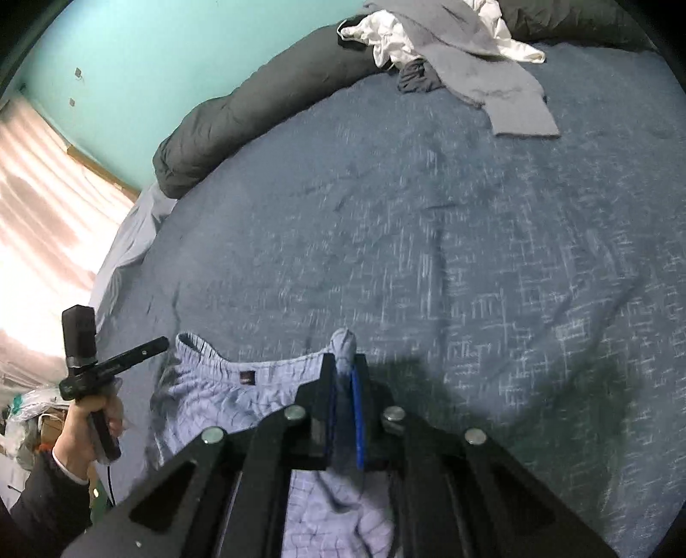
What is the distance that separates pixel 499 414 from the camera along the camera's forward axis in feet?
0.388

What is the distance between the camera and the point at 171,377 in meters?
0.290

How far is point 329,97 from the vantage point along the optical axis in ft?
1.694

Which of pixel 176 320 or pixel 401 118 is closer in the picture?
pixel 401 118

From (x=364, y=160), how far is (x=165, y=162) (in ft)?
3.156

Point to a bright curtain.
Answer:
(38,206)

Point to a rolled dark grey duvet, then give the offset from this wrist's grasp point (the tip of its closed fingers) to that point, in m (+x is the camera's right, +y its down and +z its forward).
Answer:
(240,125), offset (-0.307, -0.545, 0.496)

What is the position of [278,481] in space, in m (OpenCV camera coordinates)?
(-0.016, 0.045, 0.051)

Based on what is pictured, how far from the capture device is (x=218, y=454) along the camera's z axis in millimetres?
57

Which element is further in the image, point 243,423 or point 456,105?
point 456,105

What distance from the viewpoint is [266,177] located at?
45.4 cm

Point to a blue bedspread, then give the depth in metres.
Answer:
[471,257], 0.174 metres

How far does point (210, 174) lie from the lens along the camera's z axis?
79.7 centimetres

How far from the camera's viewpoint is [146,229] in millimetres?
937

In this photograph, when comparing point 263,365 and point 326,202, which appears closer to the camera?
point 263,365

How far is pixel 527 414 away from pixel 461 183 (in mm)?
199

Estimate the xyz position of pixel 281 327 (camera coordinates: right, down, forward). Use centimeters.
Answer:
(-5.9, 3.0, 24.3)

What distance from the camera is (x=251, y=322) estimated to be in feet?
0.888

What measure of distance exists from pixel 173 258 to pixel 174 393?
0.458 meters

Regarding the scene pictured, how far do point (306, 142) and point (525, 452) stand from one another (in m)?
0.539
